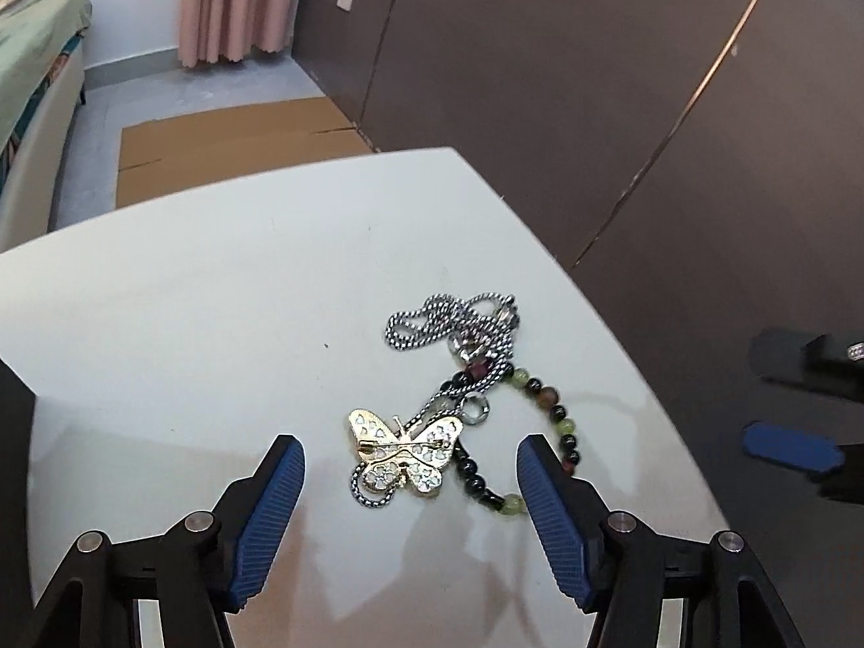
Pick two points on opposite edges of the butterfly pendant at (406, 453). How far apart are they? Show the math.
Physical span ≈ 3.5 cm
Edge pixels: (357, 450), (450, 457)
Span in pixels = √((450 − 357)² + (457 − 450)²) = 93 px
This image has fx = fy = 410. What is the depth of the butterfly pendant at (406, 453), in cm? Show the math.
Depth = focal length × physical span / span in pixels = 410 × 3.5 / 93 = 15.4 cm
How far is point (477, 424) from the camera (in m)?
0.16
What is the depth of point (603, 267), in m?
0.56
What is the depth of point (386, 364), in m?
0.16
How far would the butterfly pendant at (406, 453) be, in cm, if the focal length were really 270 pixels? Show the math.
Depth = focal length × physical span / span in pixels = 270 × 3.5 / 93 = 10.2 cm
